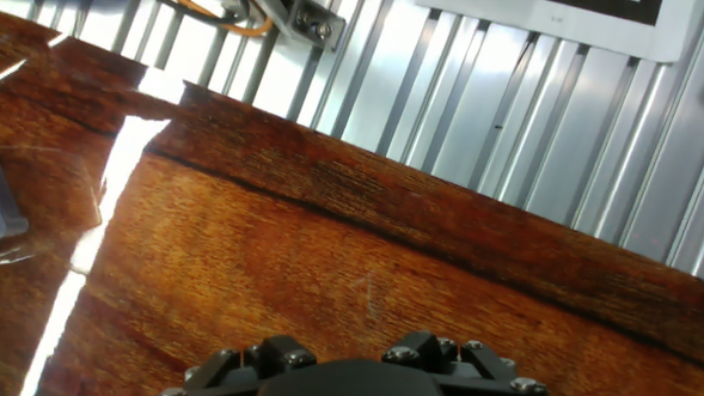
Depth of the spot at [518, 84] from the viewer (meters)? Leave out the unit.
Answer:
0.433
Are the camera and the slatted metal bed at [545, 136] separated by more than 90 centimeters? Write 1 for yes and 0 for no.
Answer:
0
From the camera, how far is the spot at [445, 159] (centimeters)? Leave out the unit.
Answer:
43.9
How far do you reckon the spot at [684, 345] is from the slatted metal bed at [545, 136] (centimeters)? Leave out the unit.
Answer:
19.4
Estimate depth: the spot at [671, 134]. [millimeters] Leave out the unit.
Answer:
423
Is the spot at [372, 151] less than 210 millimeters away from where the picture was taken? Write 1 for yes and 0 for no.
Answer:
0
